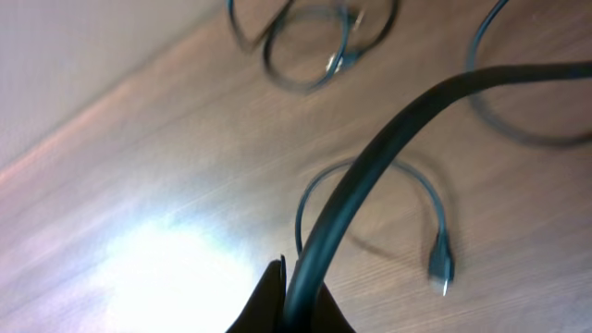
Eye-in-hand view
| longest extent of the plug at [440, 268] | 0.054 metres |
| the plug at [440, 268] camera distance | 0.271 metres |
| the plug at [440, 268] physical width | 0.020 metres |
